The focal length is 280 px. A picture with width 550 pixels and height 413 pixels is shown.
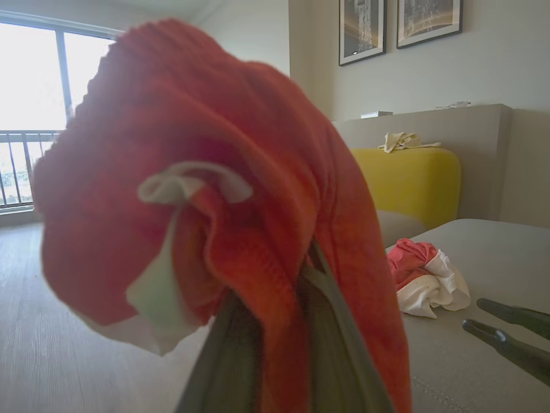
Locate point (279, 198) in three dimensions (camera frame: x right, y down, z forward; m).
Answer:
(0.001, -0.002, 0.069)

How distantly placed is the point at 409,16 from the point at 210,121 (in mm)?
2294

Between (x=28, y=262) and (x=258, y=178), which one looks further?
(x=28, y=262)

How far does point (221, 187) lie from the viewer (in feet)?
0.232

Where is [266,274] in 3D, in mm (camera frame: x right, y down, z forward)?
(-2, 16, 69)

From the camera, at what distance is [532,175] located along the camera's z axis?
1.365 m

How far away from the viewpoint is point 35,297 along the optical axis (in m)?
1.415

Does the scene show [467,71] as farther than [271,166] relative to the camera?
Yes

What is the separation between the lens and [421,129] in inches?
60.85

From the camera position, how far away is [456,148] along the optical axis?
1.415m

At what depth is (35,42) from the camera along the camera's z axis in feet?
9.184

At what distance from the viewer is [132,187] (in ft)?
0.239

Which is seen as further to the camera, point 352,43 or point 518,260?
point 352,43

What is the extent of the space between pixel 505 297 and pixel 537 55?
4.906 feet

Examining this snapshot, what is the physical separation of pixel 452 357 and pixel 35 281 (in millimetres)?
1988

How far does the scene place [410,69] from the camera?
181.7 centimetres

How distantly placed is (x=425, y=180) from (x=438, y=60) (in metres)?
0.932
